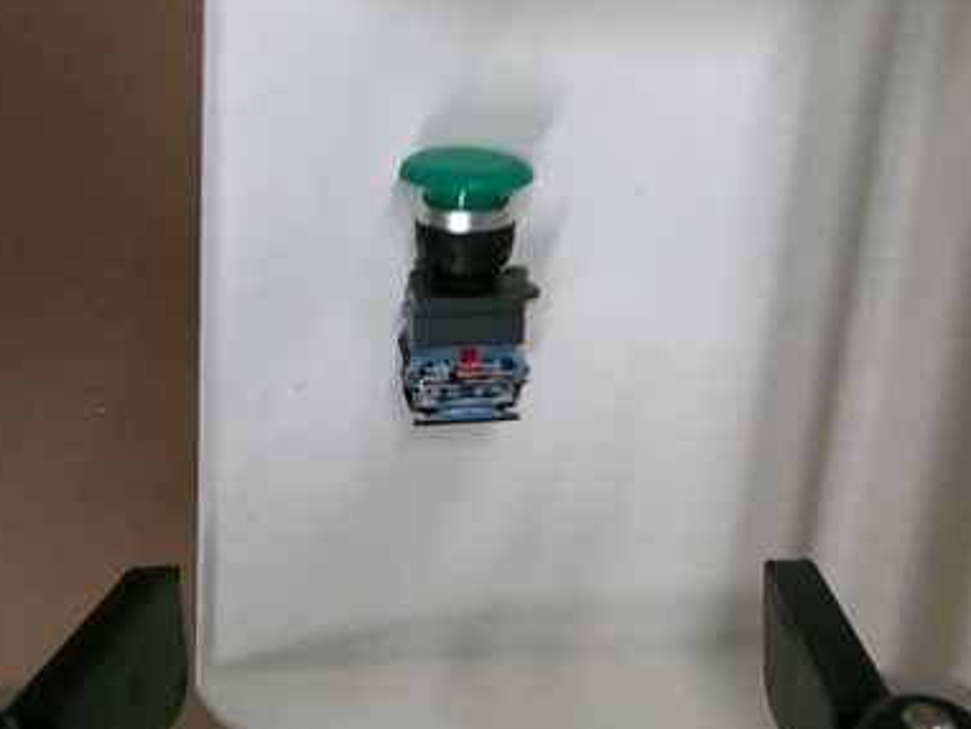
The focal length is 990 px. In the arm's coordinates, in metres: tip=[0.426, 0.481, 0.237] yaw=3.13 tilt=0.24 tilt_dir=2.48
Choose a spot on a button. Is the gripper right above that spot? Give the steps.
Button: pixel (467, 248)
Spot straight below the gripper: (413, 326)
Error right in the image ≈ 0.017 m
Error up in the image ≈ 0.020 m
Image right, in the arm's axes = (cos(yaw), sin(yaw)) = (cos(3.13), sin(3.13)) = (-1.000, 0.012)
Image up, in the arm's axes = (-sin(yaw), cos(yaw)) = (-0.012, -1.000)
Move = error right × image right + error up × image up = 0.017 × (-1.000, 0.012) + 0.020 × (-0.012, -1.000) = (-0.017, -0.020) m
Goal = tip + move = (0.426, 0.481) + (-0.017, -0.020) = (0.409, 0.461) m
Distance to move = √((-0.017)² + (-0.020)²) = 0.026 m
Lined up (within 0.02 m)? 0.026 ≥ 0.02, so no
